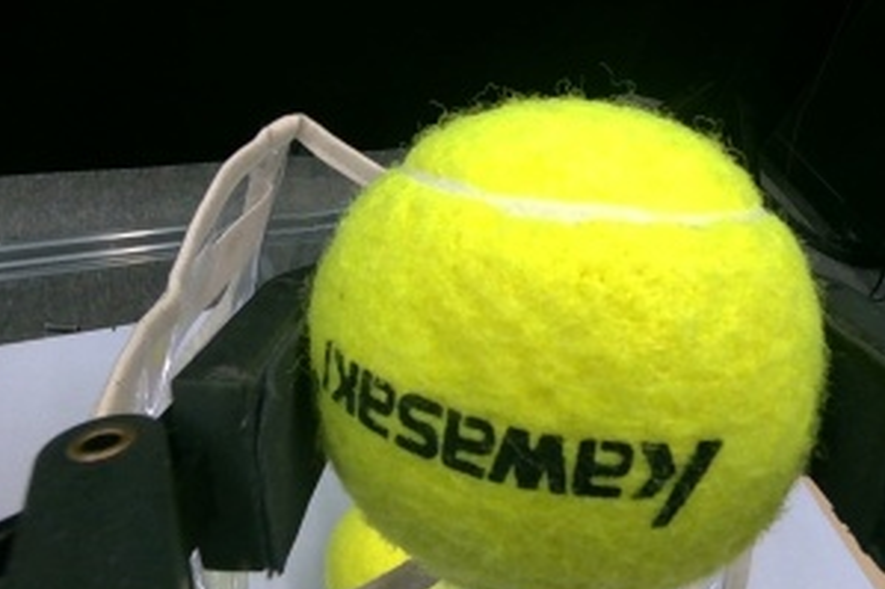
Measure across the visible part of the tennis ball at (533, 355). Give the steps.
True size ≈ 6.0 cm
Opposite edges: (312, 355), (824, 355)
Size in the image = 824 - 312 = 512 px
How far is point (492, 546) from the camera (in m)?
0.069
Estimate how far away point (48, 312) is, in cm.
114.0
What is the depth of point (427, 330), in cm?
6.6
